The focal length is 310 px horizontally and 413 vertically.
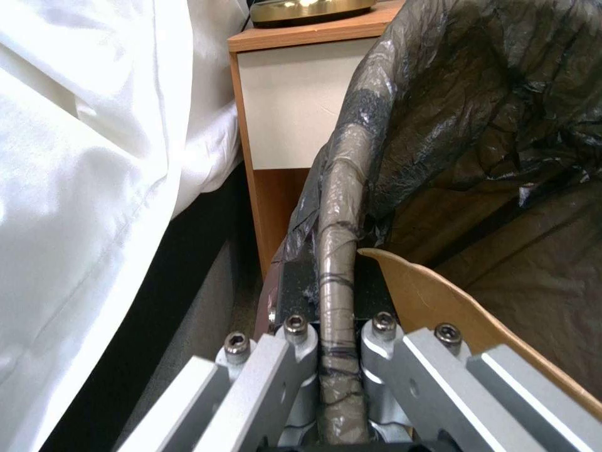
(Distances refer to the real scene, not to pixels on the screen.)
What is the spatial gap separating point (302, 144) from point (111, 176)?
1.097 feet

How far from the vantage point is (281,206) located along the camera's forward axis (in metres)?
0.683

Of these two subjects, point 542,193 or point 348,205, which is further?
point 542,193

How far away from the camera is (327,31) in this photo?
1.413 feet

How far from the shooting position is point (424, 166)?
0.609 ft

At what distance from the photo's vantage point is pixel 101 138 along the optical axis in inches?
7.63

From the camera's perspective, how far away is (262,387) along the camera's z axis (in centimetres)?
7.8

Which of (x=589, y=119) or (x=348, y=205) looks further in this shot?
(x=589, y=119)

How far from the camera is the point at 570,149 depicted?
0.185 metres

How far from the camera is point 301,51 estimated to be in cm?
44.9

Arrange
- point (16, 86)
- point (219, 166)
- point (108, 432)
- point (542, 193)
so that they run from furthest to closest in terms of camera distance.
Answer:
point (219, 166) > point (108, 432) > point (542, 193) > point (16, 86)

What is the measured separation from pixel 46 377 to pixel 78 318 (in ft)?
0.095

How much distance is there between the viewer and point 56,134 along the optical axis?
17.3cm

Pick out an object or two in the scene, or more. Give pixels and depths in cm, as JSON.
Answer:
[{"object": "black bag liner", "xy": [490, 125], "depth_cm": 18.7}]

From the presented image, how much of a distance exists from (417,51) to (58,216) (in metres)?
0.205

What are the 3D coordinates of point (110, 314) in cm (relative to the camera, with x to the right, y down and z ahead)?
(-12.9, 4.4, 20.6)

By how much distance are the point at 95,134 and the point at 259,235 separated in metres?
0.384

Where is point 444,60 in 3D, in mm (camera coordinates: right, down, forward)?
(75, -65, 156)
